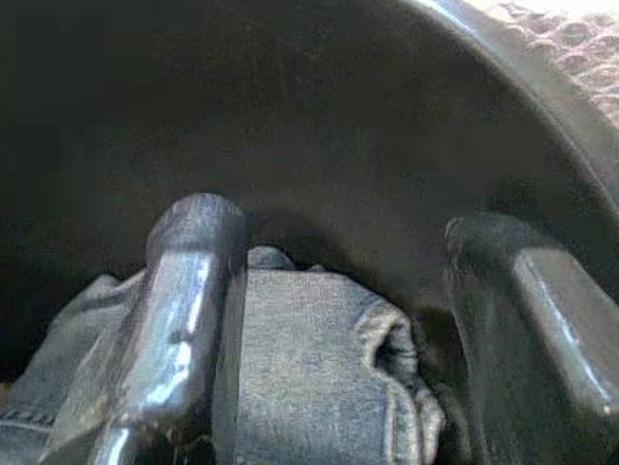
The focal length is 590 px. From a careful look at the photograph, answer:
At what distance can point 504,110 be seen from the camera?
12.0cm

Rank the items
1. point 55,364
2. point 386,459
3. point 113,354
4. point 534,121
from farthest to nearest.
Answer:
point 55,364
point 386,459
point 534,121
point 113,354

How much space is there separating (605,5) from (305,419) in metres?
0.177

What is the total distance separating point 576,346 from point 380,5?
0.338ft

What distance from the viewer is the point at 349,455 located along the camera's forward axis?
0.750 feet

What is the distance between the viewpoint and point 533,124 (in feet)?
0.368

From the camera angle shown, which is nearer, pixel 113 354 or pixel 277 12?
pixel 113 354

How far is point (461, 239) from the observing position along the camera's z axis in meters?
0.109

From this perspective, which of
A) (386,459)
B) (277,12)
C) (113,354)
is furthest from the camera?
(386,459)

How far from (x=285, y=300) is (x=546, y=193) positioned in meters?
0.158

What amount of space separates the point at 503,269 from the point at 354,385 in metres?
0.170

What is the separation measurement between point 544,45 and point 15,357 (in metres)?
0.305

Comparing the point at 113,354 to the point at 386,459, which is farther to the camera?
the point at 386,459

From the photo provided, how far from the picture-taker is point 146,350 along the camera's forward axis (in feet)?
0.202

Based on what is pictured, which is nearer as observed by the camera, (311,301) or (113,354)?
(113,354)

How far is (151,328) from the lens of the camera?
2.49 inches

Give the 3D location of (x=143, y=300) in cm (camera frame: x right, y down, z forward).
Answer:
(-1.9, 0.8, 6.8)

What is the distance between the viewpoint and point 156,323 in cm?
6.4

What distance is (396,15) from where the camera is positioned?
0.138 meters

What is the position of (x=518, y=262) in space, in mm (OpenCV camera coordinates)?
(27, 4, 78)

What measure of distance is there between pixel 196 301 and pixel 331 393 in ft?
0.605

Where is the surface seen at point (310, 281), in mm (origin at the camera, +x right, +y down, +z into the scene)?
(0, 22, 265)

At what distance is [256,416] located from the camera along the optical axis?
0.240 metres
